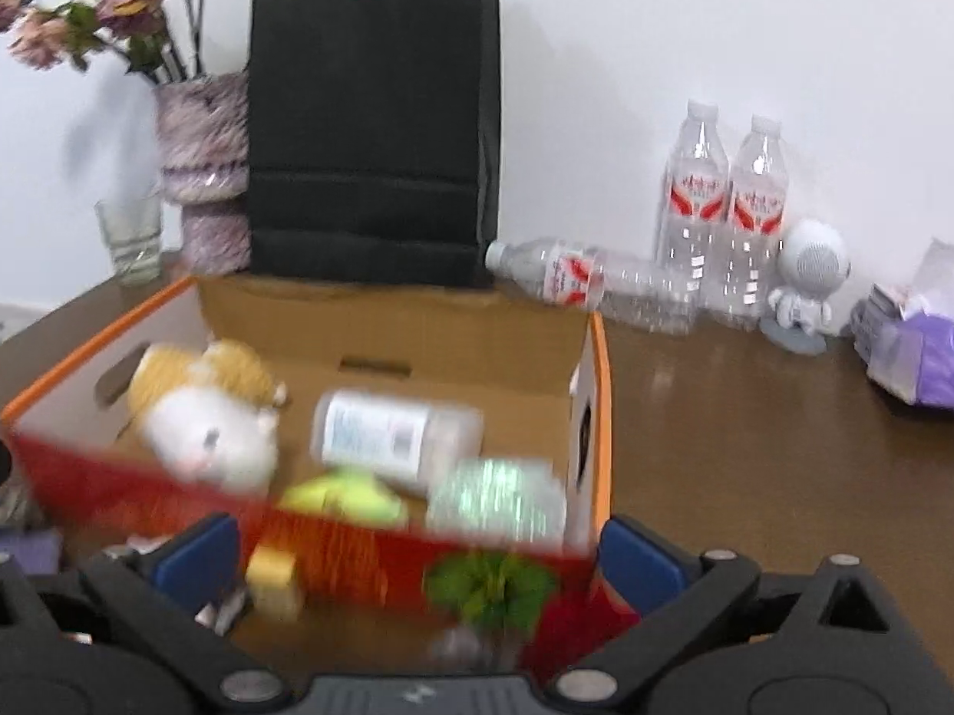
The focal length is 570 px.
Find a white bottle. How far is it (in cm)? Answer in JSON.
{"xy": [388, 427], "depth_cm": 30.7}
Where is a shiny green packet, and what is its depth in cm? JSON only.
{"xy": [496, 490], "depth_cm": 25.5}
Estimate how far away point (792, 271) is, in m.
0.493
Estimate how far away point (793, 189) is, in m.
0.501
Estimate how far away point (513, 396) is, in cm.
42.9
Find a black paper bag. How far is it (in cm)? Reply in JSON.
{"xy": [374, 137], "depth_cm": 51.5}
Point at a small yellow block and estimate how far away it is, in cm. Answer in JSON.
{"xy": [274, 580], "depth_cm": 24.3}
